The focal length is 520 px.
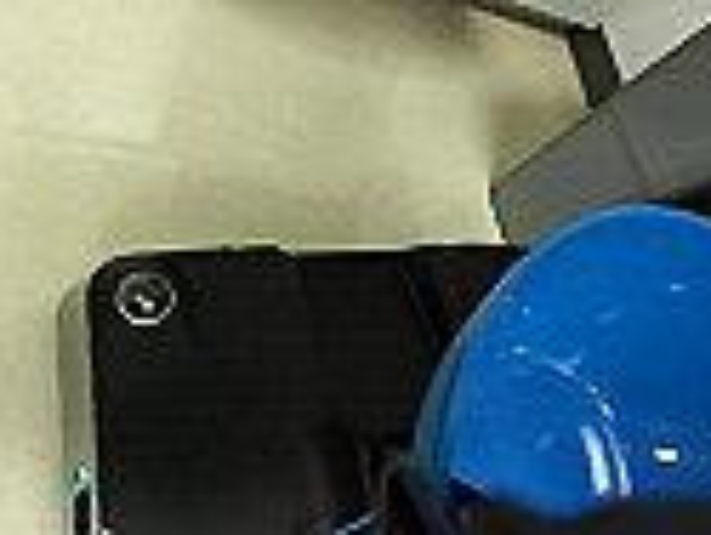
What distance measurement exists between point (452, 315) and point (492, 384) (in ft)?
1.61

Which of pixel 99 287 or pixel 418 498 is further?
pixel 99 287

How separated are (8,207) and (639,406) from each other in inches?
33.00

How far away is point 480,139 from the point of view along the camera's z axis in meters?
1.29

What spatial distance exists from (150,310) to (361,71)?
849 millimetres

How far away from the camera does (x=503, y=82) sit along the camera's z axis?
141.6cm

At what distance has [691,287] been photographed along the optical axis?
173 millimetres

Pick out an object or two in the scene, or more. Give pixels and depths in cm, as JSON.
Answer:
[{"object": "pale beige floor", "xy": [59, 133], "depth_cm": 81.0}]

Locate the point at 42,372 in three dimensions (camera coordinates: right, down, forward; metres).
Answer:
(-0.433, 0.146, 0.694)

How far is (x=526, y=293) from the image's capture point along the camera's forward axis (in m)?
0.17

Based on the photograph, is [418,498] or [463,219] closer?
[418,498]

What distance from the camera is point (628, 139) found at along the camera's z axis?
3.244 ft

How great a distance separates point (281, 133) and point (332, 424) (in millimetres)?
659

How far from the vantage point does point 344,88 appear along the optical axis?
111.5cm

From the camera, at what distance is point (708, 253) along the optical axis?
168 mm

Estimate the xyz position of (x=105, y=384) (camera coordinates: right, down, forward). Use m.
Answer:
(-0.223, 0.104, 0.450)

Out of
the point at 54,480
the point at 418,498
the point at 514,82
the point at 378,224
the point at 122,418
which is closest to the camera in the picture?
the point at 418,498

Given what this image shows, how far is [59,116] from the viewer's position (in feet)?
2.69
